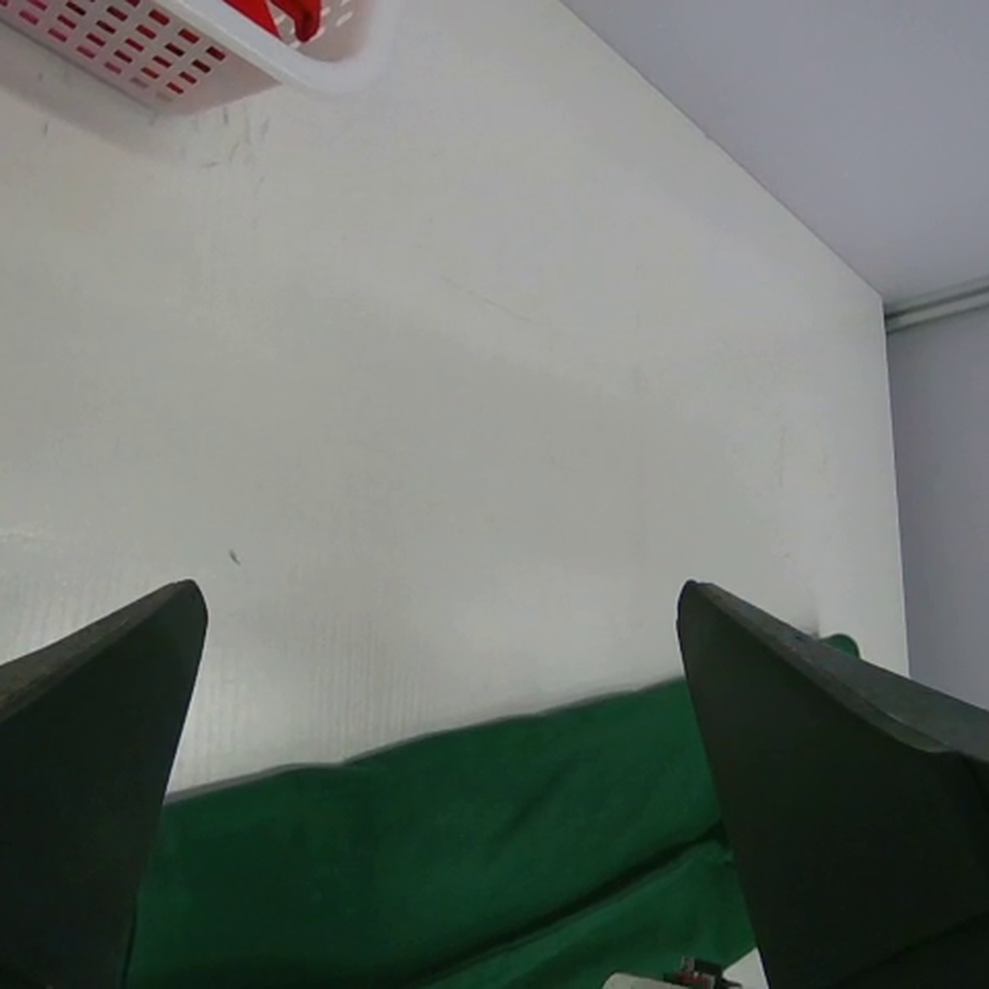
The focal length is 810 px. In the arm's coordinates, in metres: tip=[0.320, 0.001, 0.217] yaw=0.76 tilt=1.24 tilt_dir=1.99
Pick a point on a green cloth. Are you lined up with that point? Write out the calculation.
Green cloth: pixel (544, 849)
Where the gripper would land if it went straight down: (70, 641)
Gap right in the image ≈ 0.252 m
Gap up in the image ≈ -0.101 m
Image right, in the arm's axes = (cos(yaw), sin(yaw)) = (cos(0.76), sin(0.76)) = (0.725, 0.689)
Image up, in the arm's axes = (-sin(yaw), cos(yaw)) = (-0.689, 0.725)
Move = gap right × image right + gap up × image up = 0.252 × (0.725, 0.689) + (-0.101) × (-0.689, 0.725) = (0.252, 0.100) m
Target = tip + move = (0.320, 0.001) + (0.252, 0.100) = (0.572, 0.101) m
Length of the move = √(0.252² + 0.100²) = 0.271 m
Lined up (within 0.02 m)? 0.271 ≥ 0.02, so no
